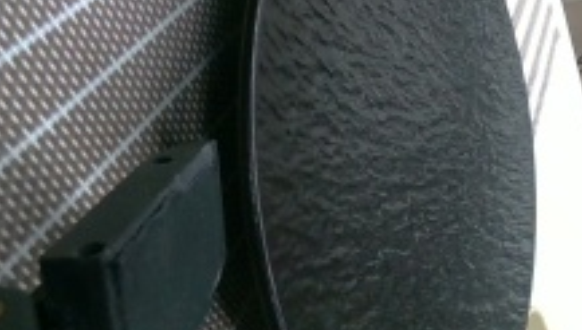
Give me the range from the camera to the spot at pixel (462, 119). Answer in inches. About 8.9 in.
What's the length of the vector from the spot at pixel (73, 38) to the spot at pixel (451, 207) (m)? Somewhere around 0.146 m.
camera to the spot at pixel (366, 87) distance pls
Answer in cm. It's about 16.8 cm away.
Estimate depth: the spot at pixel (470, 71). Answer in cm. The spot at pixel (470, 71) sits about 23.4 cm away.
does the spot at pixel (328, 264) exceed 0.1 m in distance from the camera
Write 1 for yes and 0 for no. 1
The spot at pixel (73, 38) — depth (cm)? It's roughly 11.1 cm from the lens.
